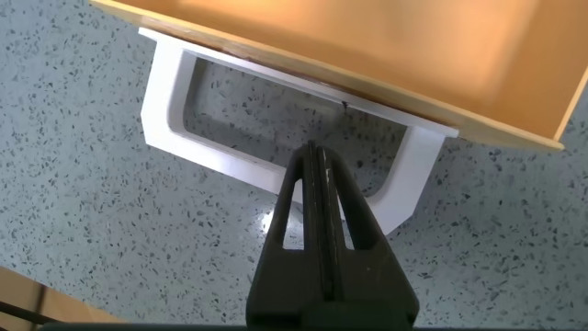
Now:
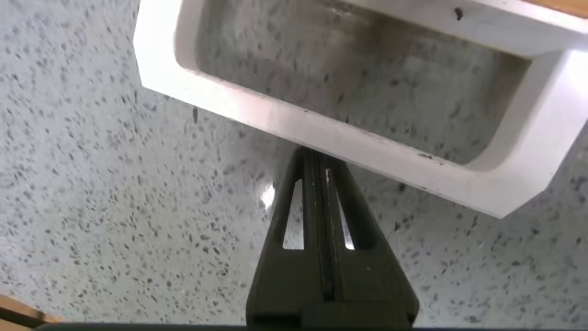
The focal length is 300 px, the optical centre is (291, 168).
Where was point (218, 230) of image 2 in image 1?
[211, 206]
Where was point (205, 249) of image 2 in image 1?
[200, 223]
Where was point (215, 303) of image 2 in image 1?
[208, 273]
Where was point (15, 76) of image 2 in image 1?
[51, 84]
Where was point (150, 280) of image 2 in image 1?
[152, 254]
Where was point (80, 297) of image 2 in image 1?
[90, 273]
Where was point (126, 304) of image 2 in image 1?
[130, 278]
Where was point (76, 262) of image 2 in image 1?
[89, 241]
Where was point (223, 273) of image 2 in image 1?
[215, 244]
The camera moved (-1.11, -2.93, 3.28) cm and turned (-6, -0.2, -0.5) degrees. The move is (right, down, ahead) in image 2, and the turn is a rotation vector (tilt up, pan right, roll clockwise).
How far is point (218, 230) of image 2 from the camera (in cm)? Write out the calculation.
Same point in image 1: (211, 206)
Lens distortion: small
Without the rotation = (211, 206) rotated by (6, 0.2, 0.5) degrees = (213, 174)
Shift in y = 174 - 230 = -56 px
Pixels from centre = 174 - 168 = 6 px
Depth = (focal length * move down - pixels from centre * move ahead) / shift = (300 * (-2.93) - 6 * 3.28) / (-56) = (-879 - 19.68) / (-56) = -898.68 / (-56) = 16.0 cm
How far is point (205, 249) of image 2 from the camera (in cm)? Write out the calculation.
Same point in image 1: (200, 223)
Lens distortion: small
Without the rotation = (200, 223) rotated by (6, 0.2, 0.5) degrees = (202, 190)
Shift in y = 190 - 249 = -59 px
Pixels from centre = 190 - 168 = 22 px
Depth = (focal length * move down - pixels from centre * move ahead) / shift = (300 * (-2.93) - 22 * 3.28) / (-59) = (-879 - 72.16) / (-59) = -951.16 / (-59) = 16.1 cm
